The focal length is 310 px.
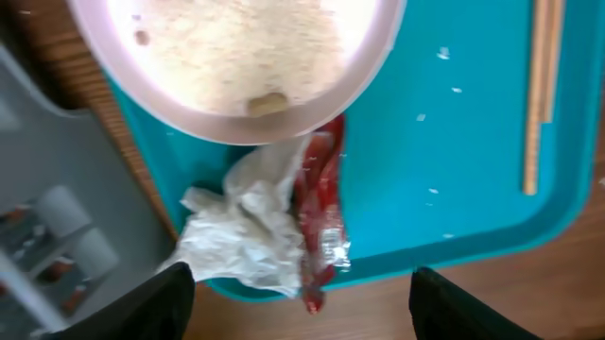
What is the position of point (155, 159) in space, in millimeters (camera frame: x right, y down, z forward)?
(-104, -8, 215)

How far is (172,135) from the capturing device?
0.726 feet

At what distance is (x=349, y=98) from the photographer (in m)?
0.192

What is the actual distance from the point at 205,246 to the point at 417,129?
17.4cm

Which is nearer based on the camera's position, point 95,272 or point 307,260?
point 95,272

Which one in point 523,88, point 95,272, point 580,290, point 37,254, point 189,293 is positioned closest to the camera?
point 189,293

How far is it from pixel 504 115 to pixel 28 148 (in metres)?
0.297

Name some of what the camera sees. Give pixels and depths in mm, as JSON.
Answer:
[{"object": "plate", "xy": [237, 57], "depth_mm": 194}, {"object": "crumpled napkin", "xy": [241, 227], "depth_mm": 213}]

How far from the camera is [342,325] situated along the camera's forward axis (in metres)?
0.297

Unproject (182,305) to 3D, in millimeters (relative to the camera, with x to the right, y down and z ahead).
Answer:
(-36, 40, 90)

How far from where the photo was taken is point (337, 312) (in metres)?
0.291

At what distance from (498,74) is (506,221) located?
0.120 m

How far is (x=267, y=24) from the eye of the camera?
7.33 inches

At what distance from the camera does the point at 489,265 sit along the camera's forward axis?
269 millimetres

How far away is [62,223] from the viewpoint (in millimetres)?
171

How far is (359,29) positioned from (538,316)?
31.5 cm

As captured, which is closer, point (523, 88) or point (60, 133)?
point (60, 133)

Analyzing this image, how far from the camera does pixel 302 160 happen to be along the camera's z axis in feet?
0.661
